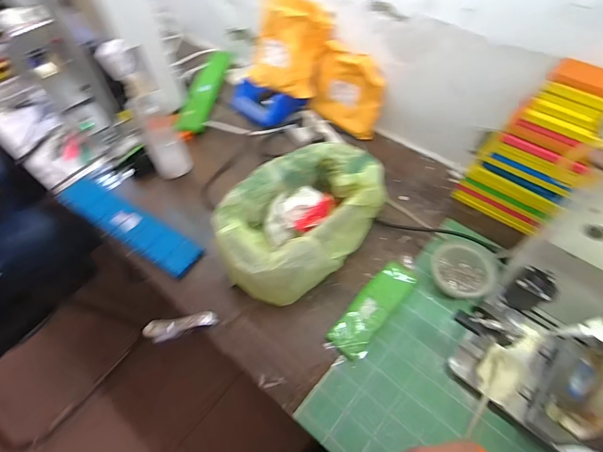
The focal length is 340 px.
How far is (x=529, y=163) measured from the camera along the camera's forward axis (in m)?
0.540

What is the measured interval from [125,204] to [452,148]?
2.212ft

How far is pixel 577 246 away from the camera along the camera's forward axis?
0.385 meters

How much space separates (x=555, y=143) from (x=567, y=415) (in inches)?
14.06

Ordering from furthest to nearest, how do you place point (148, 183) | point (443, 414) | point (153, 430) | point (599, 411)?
point (153, 430)
point (148, 183)
point (443, 414)
point (599, 411)

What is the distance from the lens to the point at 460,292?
0.543m

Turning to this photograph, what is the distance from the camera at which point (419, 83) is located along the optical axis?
68.0 cm

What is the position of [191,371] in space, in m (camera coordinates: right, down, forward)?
(-0.376, 0.499, 1.168)

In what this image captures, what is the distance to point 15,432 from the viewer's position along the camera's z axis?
1.050 metres

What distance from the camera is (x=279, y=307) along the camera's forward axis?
0.574 meters

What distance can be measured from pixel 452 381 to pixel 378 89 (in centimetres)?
55.5

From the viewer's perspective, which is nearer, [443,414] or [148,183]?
[443,414]

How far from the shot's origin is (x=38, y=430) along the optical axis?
110.5cm

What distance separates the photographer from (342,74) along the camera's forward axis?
733 millimetres

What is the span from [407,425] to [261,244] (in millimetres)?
333

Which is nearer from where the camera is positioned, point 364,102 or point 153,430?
point 364,102

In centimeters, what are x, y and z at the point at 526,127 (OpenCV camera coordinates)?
(34.3, -15.0, 52.2)

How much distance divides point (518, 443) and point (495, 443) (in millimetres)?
29

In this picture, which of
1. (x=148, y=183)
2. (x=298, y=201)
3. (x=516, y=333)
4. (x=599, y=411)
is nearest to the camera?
(x=599, y=411)

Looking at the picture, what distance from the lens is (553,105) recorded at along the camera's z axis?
0.483 metres

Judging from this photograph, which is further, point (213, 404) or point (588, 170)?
point (213, 404)

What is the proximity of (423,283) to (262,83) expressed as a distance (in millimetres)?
563

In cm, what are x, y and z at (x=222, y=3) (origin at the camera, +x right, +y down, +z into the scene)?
(-20.4, -57.8, 88.8)
